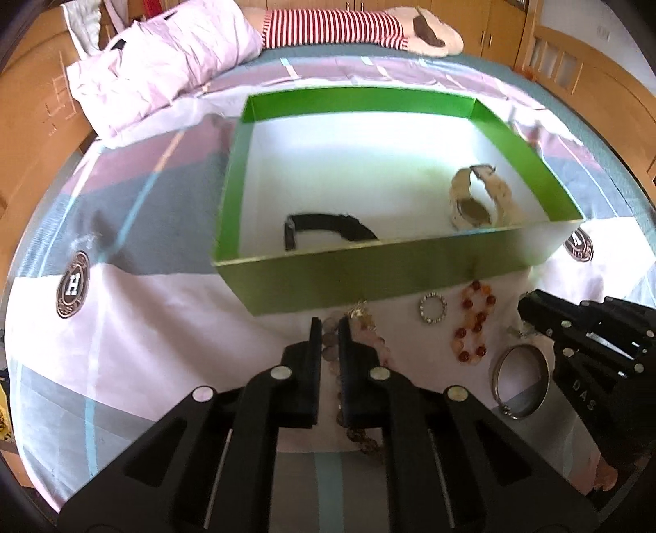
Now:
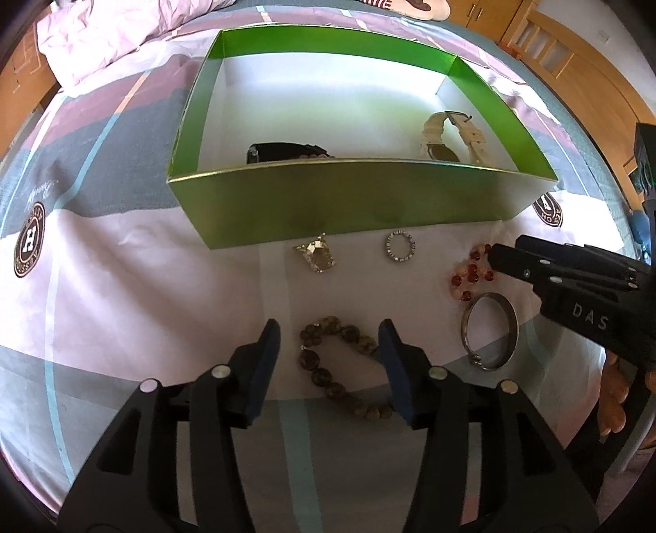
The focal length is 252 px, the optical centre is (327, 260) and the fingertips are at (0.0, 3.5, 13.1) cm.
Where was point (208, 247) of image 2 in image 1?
[251, 313]
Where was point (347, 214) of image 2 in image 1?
[381, 283]
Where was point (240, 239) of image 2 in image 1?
[281, 307]
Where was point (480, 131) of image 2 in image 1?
[505, 182]
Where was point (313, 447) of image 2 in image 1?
[344, 495]
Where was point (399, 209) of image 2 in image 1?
[430, 274]
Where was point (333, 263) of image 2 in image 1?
[370, 329]
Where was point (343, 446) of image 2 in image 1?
[372, 494]
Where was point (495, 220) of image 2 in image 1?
[526, 267]
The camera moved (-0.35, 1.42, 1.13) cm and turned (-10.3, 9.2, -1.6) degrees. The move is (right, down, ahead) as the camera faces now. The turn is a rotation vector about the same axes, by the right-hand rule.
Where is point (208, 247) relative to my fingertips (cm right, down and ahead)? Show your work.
In image 1: (251, 313)
Lens distortion: too large to triangulate
Estimated depth ≈ 14.7 cm
Right of the camera ≈ -7.5 cm
Down from the camera ≈ -0.9 cm
Offset = (right, down, depth) - fingertips = (-7.5, -0.9, 14.7) - (0.0, 3.5, 13.1) = (-7.5, -4.4, 1.6) cm
Would the fingertips close on that exact spot? no
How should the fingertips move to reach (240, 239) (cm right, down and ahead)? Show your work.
In image 1: (281, 307)
Lens distortion: too large to triangulate
Estimated depth ≈ 14.6 cm
Right of the camera ≈ -5.3 cm
Down from the camera ≈ -1.3 cm
Offset = (right, down, depth) - fingertips = (-5.3, -1.3, 14.6) - (0.0, 3.5, 13.1) = (-5.3, -4.8, 1.5) cm
Would the fingertips close on that exact spot? no
